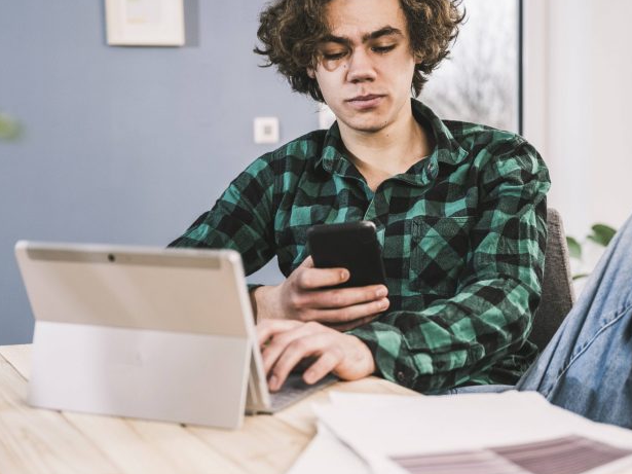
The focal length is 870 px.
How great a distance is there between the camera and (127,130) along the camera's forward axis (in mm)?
3008

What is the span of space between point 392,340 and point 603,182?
2666mm

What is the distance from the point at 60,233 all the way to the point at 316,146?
5.36ft

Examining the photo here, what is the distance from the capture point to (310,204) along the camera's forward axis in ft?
5.04

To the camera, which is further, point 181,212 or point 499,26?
point 499,26

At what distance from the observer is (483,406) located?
2.53ft

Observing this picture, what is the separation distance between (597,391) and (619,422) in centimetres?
5

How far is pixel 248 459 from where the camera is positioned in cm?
69

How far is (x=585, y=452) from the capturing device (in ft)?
2.02

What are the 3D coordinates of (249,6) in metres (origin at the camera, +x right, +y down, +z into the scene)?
(-0.24, -0.83, 3.13)

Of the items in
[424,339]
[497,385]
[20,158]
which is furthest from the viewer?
[20,158]

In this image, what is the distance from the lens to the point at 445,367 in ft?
3.57

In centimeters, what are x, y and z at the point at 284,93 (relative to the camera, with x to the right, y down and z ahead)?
(-12, -53, 318)

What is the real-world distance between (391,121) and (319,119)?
1731 mm

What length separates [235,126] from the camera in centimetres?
313

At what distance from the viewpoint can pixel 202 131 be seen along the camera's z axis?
3.10 m

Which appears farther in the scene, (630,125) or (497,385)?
(630,125)

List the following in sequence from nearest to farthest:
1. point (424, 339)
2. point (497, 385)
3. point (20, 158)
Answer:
point (424, 339) → point (497, 385) → point (20, 158)

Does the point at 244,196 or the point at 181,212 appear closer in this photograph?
the point at 244,196

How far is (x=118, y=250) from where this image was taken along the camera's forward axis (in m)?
0.77

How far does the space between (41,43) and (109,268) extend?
7.62ft

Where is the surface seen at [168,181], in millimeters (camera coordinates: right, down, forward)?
(-519, -195, 3065)

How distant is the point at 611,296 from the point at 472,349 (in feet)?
0.62
